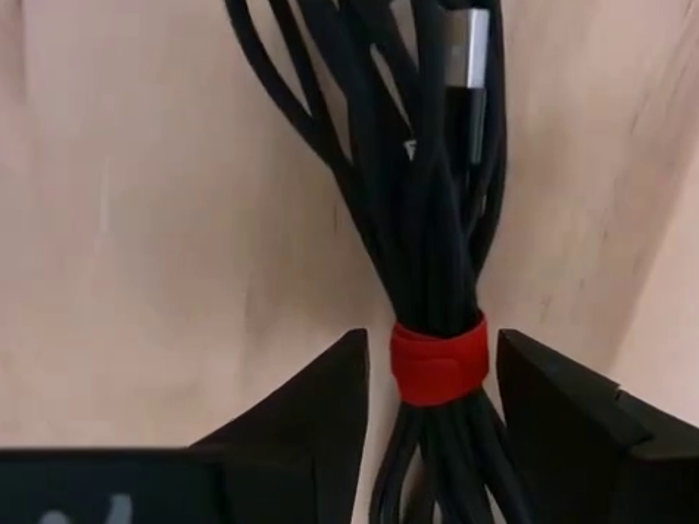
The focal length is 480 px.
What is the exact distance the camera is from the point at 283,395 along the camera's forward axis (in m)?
0.073

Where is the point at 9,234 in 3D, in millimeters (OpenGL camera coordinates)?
(-72, 6, -107)

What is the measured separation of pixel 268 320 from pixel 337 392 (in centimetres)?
4.3

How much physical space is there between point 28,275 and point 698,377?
16.4 centimetres

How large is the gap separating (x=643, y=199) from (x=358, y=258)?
2.63 inches

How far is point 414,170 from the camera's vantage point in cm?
8.3

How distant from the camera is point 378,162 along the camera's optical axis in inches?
3.37

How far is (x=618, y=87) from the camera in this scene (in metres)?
0.096

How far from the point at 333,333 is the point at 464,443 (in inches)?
1.52

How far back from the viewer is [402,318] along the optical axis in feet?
0.318

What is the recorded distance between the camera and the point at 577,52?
9.4 cm

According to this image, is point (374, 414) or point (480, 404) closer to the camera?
point (480, 404)

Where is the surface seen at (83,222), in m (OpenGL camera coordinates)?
(-0.056, 0.008, -0.107)

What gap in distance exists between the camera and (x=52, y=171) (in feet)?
0.339

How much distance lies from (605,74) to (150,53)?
0.092 m

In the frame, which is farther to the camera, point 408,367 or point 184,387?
point 184,387

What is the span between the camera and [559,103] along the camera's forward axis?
0.318ft

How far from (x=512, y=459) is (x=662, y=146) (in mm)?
77

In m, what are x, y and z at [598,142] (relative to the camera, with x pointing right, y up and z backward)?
(0.054, 0.026, -0.099)

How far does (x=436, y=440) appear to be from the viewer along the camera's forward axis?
10.3 cm

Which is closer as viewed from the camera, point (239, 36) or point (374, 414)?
point (239, 36)
